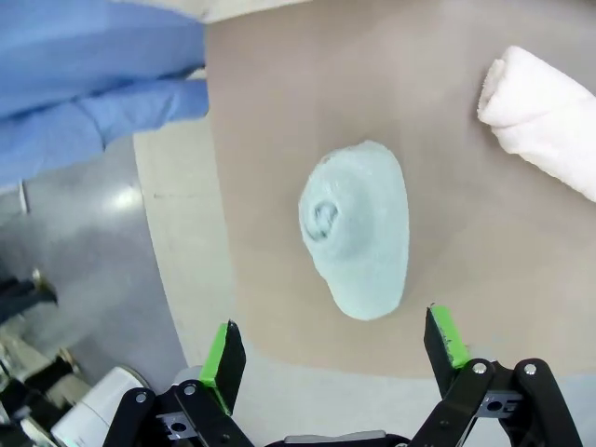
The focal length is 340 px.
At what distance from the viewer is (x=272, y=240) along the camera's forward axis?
39.1 cm

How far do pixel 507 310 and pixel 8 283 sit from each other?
403.5cm

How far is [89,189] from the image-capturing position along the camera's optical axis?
1770mm

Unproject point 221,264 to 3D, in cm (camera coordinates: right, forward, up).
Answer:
(-35.7, 155.7, -17.4)

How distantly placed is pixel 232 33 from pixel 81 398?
169.05 inches

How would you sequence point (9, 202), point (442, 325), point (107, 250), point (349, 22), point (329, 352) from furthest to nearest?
point (9, 202)
point (107, 250)
point (329, 352)
point (349, 22)
point (442, 325)

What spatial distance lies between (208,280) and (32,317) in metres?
2.90

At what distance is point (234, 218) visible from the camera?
15.72 inches

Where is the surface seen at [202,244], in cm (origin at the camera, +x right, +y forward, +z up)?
(-44.7, 155.6, -7.8)

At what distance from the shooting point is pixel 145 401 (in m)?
0.09

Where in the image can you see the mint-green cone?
(358, 238)

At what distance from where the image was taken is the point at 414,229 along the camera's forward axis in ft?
1.09

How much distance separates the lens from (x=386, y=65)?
11.28 inches

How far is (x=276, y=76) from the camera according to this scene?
0.33 meters

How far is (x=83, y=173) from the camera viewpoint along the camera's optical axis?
1.75 meters

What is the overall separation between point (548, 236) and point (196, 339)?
1.89m

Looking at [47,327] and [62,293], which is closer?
[62,293]

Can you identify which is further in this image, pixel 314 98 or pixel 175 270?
pixel 175 270
